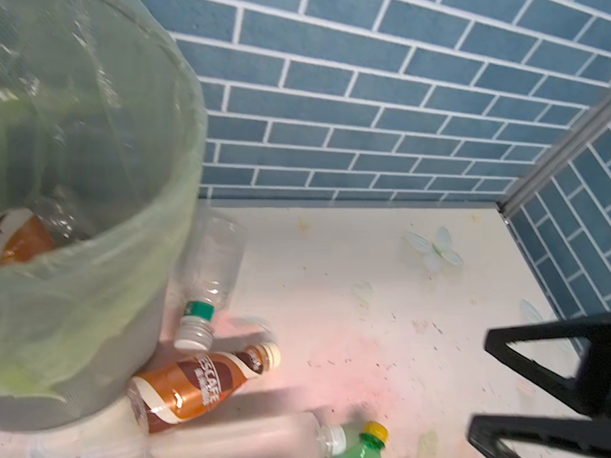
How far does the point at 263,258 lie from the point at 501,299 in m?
0.433

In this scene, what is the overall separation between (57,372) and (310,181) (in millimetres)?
490

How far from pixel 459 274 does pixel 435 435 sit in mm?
281

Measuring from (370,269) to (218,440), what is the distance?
0.347 meters

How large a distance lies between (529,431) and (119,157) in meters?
0.378

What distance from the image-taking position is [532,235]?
836 mm

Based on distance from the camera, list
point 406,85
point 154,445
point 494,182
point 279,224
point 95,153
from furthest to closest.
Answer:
1. point 494,182
2. point 279,224
3. point 406,85
4. point 95,153
5. point 154,445

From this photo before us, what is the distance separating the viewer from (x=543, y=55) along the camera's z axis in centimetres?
58.8

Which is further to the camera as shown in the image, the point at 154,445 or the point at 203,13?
the point at 203,13

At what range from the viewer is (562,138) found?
759 mm

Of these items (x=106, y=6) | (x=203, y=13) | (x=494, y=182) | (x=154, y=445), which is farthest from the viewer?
(x=494, y=182)

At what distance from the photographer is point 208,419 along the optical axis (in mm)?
418

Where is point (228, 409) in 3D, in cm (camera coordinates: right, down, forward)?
(-8.8, 19.5, 43.1)

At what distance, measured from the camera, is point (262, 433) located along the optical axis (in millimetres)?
378

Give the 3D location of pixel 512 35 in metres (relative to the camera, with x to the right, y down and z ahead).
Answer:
(0.274, -0.232, 0.546)

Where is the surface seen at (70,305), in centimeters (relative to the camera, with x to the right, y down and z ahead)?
(-10.0, 3.1, 16.7)

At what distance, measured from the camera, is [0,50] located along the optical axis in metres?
0.325

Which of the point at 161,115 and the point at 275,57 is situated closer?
the point at 161,115

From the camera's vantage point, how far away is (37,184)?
41.1 centimetres

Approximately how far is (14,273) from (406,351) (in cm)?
49.9

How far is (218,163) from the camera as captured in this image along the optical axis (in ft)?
1.911

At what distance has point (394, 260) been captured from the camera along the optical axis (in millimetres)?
651

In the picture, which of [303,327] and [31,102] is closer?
[31,102]
